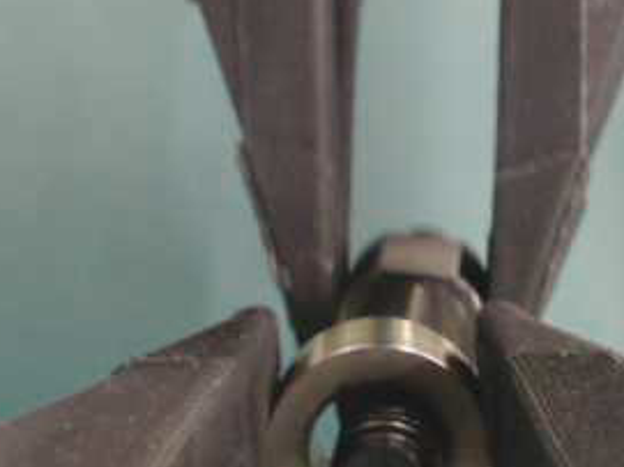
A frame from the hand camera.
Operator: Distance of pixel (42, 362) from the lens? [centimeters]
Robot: Pixel (42, 362) appears at a camera distance of 28.4 cm.
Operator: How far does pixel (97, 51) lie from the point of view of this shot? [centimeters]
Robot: Relative to the camera, pixel (97, 51) sits at a depth of 33.1 cm.
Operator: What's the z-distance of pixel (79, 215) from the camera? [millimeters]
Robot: The range from the camera to pixel (79, 215) is 304 mm.
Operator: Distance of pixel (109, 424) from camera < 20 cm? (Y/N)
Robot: Y.
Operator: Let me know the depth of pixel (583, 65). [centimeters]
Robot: Measured from the camera, pixel (583, 65) is 14.9 cm away.
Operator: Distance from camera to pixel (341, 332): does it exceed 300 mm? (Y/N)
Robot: N.
